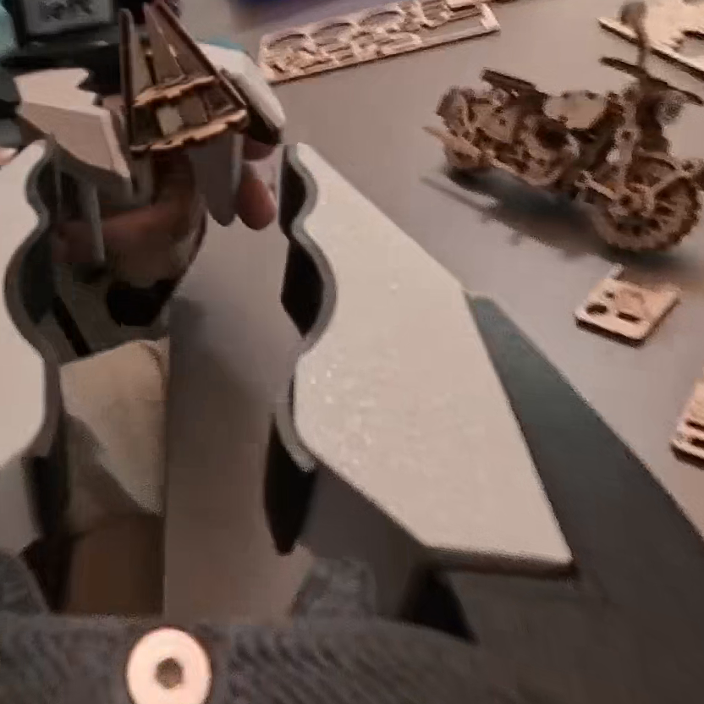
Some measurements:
Give me the depth of the built wooden motorcycle located at (583, 166). (Unit: centimetres)
30.2 cm
The cone located at (174, 96) and the built wooden motorcycle located at (583, 166): distance (centimetres)?
20.0 cm
The surface at (123, 571): how much farther than the surface at (132, 648) (centimetres)?
18.1 cm
From the camera's point of view, how much farther is the cone located at (174, 96) than the surface at (438, 578) (centimetres)?
7.9 cm
